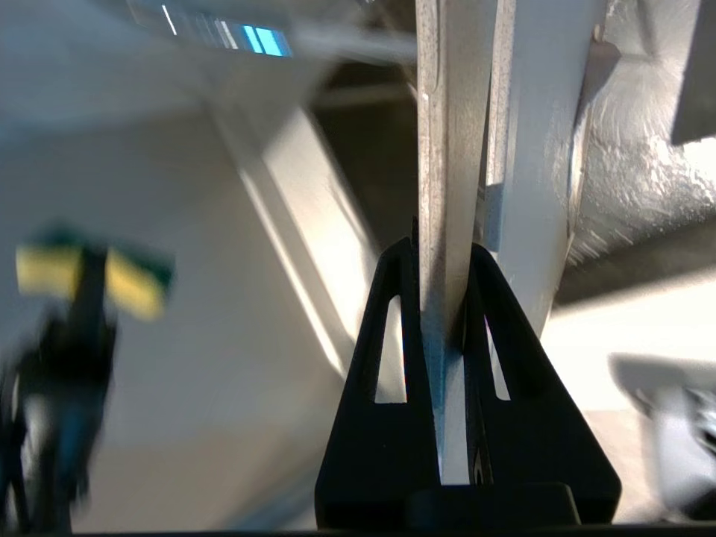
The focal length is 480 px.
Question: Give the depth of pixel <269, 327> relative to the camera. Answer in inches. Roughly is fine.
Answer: 33 in

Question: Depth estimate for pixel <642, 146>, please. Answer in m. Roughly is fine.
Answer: 0.54 m

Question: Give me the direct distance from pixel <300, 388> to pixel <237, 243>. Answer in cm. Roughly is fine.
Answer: 27 cm

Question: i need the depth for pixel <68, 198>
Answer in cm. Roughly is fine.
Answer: 72 cm

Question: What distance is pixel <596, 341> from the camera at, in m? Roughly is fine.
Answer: 0.49 m

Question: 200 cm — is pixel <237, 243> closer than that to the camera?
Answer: yes

